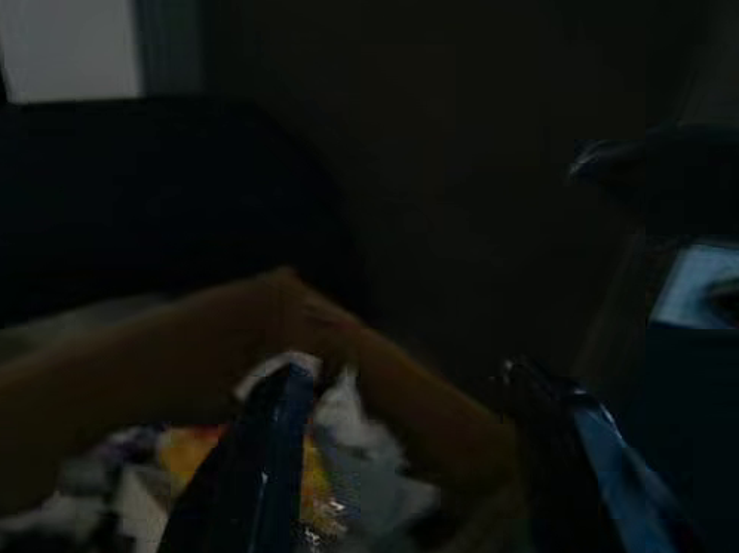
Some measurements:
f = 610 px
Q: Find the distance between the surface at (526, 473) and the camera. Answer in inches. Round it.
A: 4 inches.
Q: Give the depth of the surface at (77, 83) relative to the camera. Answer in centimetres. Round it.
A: 54 centimetres.
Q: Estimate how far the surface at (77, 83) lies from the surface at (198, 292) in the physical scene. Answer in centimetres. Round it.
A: 22 centimetres.
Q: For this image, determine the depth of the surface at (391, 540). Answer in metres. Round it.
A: 0.39 metres.
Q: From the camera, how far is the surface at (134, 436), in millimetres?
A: 424 millimetres.
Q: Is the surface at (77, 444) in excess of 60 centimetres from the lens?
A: No.
